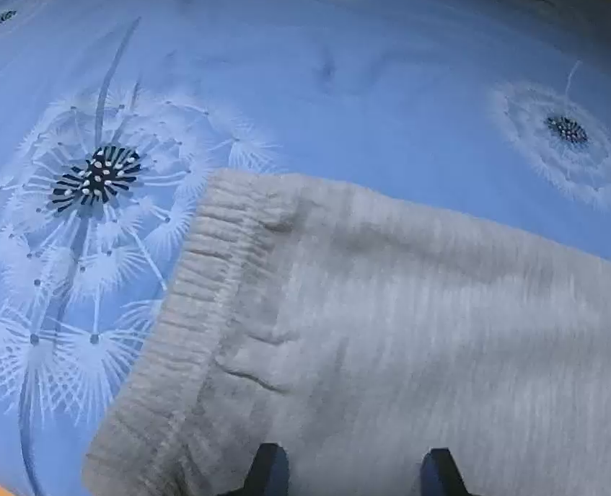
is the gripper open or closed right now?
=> it's open
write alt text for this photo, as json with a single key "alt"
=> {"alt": "a grey garment with an elastic edge lying on blue fabric with a white dandelion print, with two dark gripper tips at the bottom"}
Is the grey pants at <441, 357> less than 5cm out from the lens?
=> nope
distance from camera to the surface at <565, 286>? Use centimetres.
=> 16.2cm
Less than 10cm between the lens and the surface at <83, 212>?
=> nope
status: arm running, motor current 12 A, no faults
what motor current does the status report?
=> the motor current is 12 A.
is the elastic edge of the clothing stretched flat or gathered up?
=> it's gathered up into lots of small ruffles.
